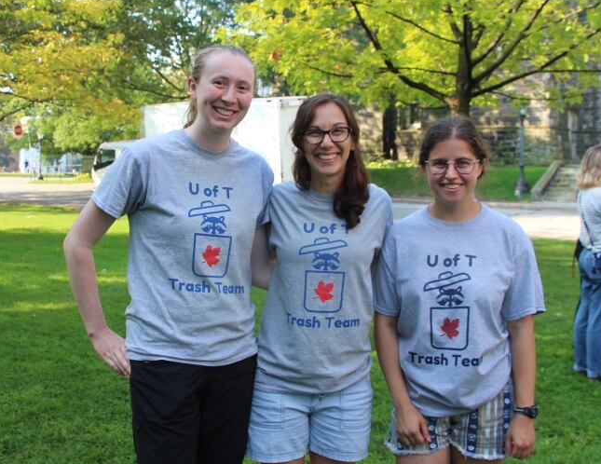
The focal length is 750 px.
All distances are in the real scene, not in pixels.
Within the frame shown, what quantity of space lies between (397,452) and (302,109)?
46.6 inches

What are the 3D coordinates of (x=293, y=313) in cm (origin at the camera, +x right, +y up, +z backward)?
(-2, -27, -247)

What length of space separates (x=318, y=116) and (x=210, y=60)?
0.39m

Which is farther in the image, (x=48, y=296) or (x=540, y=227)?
(x=540, y=227)

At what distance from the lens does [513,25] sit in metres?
8.72

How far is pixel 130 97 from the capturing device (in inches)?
1104

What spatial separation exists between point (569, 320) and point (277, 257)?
224 inches

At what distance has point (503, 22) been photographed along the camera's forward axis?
8515mm

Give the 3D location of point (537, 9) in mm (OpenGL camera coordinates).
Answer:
(2765, 2596, -8646)

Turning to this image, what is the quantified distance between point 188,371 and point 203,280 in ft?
0.94

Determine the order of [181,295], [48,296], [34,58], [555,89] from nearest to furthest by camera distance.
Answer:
[181,295] < [48,296] < [555,89] < [34,58]

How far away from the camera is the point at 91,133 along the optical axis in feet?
156

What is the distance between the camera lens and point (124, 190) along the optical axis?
92.2 inches

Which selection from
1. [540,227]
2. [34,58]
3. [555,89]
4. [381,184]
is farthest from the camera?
[381,184]

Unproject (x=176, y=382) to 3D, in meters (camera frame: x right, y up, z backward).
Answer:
(-0.39, -0.47, -2.35)

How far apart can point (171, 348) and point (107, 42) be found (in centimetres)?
1444

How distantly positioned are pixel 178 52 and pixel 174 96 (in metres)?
3.27

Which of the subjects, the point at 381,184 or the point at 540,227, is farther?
the point at 381,184

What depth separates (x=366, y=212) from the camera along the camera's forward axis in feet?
8.26

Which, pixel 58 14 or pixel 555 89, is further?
pixel 58 14

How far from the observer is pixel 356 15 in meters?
8.85

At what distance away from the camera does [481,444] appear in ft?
7.91

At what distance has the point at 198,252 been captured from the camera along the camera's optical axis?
2.36m
